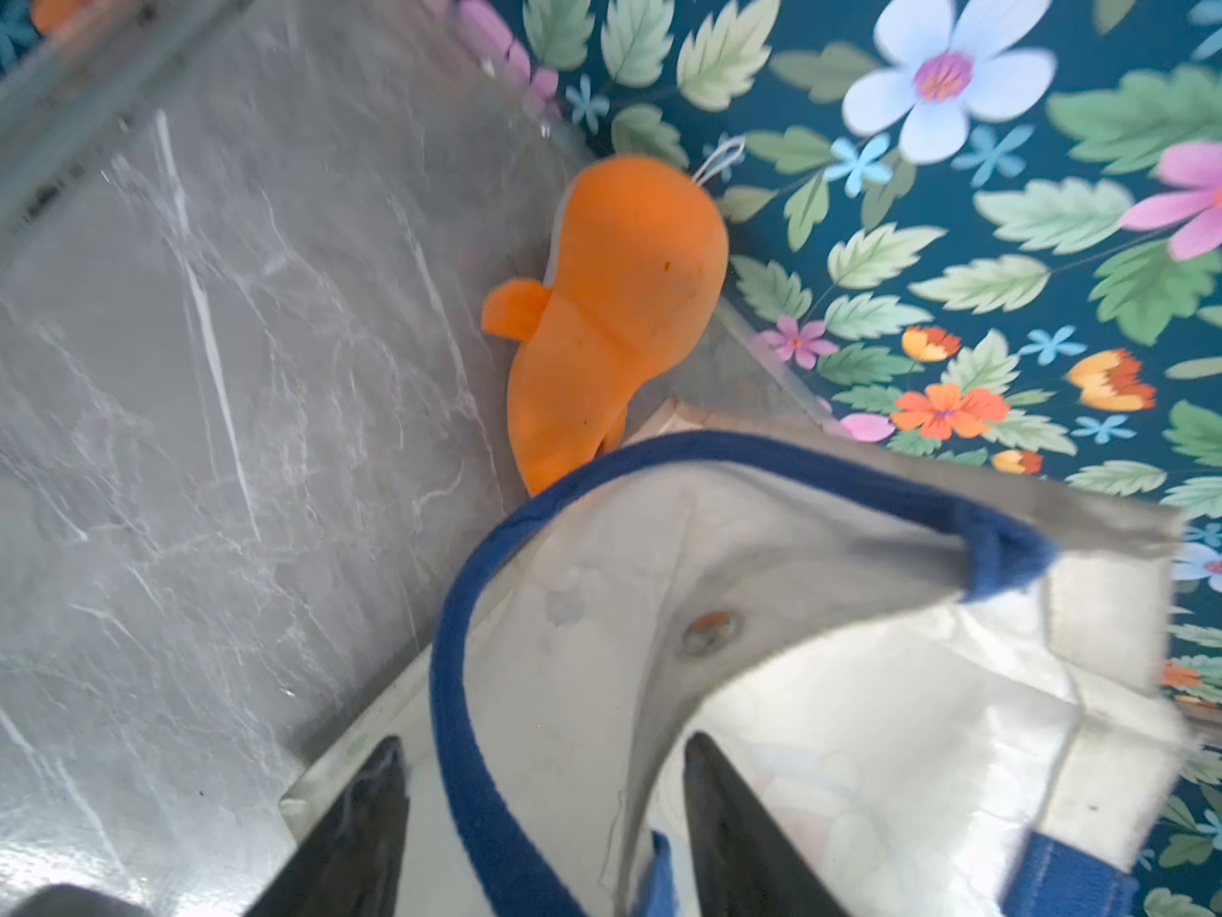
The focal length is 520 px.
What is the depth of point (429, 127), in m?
0.319
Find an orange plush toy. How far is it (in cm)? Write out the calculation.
Position in the image: (613, 319)
Edge pixels: (536, 281), (661, 373)
Apparent span = √((661 - 536)² + (373 - 281)²) = 155 px
Physical span ≈ 8.7 cm
Depth = focal length · physical span / apparent span = 520 · 8.7 / 155 = 29.2 cm
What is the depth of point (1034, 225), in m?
0.315
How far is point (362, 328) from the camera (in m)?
0.292
